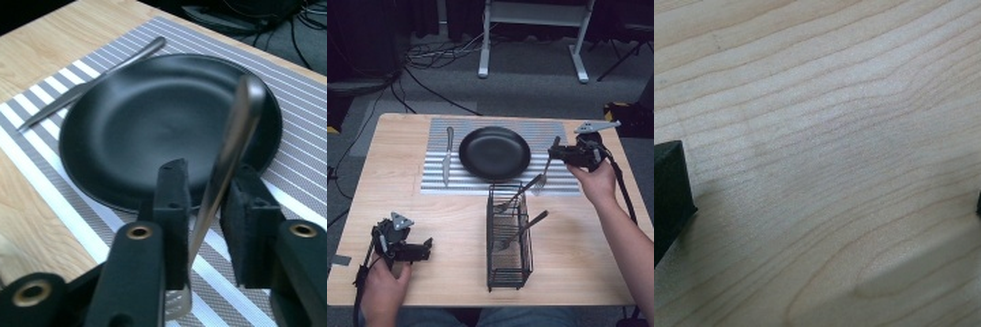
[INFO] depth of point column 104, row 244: 245 mm.
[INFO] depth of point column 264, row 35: 1569 mm.
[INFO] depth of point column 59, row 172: 299 mm.
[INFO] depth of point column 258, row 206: 73 mm.
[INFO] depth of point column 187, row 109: 314 mm.
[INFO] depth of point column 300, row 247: 62 mm.
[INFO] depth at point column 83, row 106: 318 mm.
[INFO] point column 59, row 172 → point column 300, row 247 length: 272 mm.
